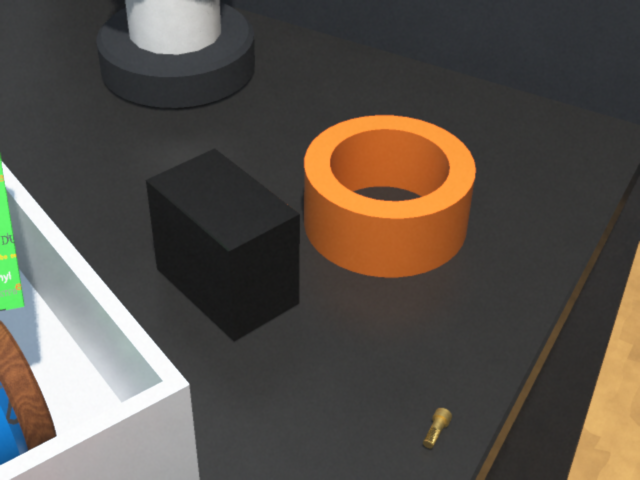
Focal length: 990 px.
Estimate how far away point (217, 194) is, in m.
0.564
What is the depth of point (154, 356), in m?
0.467
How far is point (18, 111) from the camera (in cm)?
75.1
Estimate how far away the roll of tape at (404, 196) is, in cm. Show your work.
Real size ≈ 10.4 cm
Endpoints: (304, 196), (471, 196)
Apparent size = 471 - 304 = 167 px
Depth = focal length * real size / apparent size = 990 * 10.4 / 167 = 61.7 cm
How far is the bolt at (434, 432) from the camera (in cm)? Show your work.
Real size ≈ 2.4 cm
Endpoints: (427, 447), (446, 409)
Apparent size = sqrt((446 - 427)^2 + (447 - 409)^2) = 42 px
Depth = focal length * real size / apparent size = 990 * 2.4 / 42 = 56.6 cm
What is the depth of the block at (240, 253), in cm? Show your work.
Real size ≈ 11.2 cm
Endpoints: (157, 175), (295, 305)
Apparent size = sqrt((295 - 157)^2 + (305 - 175)^2) = 190 px
Depth = focal length * real size / apparent size = 990 * 11.2 / 190 = 58.4 cm
